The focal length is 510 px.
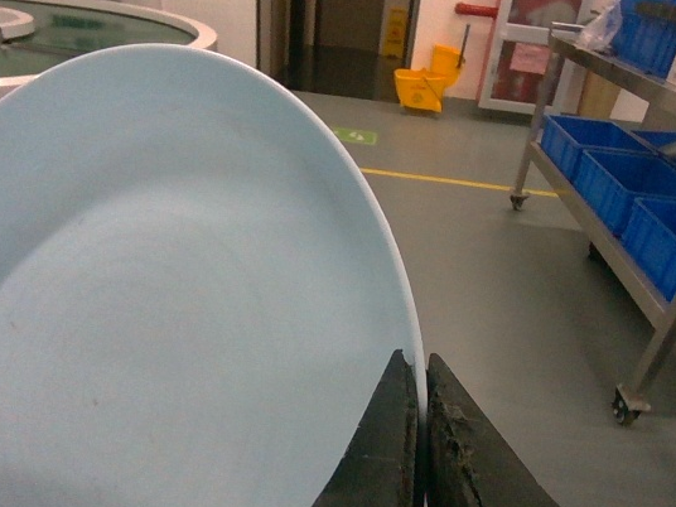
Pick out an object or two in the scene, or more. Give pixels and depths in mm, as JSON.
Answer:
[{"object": "steel shelf", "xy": [675, 280], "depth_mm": 1353}, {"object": "blue tray", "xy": [629, 193], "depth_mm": 1632}]

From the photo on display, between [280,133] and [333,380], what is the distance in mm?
60

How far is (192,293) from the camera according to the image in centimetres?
13.6

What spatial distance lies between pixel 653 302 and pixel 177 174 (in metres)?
1.557

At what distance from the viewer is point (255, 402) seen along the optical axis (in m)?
0.123

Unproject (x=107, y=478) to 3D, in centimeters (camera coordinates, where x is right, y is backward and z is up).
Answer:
(-5.8, -13.2, -5.7)

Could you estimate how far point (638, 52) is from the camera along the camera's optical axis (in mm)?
1864

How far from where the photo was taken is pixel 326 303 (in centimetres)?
12.0

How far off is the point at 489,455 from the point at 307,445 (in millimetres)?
55

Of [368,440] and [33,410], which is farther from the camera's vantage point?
[33,410]

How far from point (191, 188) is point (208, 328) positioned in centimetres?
4.0

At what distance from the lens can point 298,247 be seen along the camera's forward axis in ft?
0.412

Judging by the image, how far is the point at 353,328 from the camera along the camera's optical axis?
0.115 metres

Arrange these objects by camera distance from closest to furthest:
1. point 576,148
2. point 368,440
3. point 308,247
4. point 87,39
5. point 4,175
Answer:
point 368,440 → point 308,247 → point 4,175 → point 87,39 → point 576,148

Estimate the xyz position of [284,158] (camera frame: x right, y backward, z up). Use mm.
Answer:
(-13, -127, 24)

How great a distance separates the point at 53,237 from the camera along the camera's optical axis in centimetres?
15.5

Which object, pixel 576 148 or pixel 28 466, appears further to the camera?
pixel 576 148

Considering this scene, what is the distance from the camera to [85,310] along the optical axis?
0.479ft
